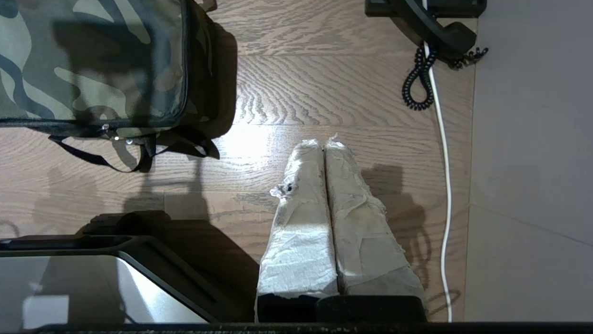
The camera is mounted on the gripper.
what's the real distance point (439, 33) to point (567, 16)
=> 168 millimeters
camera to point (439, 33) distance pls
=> 510 millimeters
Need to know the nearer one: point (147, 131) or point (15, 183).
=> point (147, 131)
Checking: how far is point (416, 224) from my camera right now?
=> 601 millimeters
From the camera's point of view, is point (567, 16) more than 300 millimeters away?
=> yep
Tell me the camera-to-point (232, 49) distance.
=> 587 millimeters
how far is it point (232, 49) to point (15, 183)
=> 514 millimeters
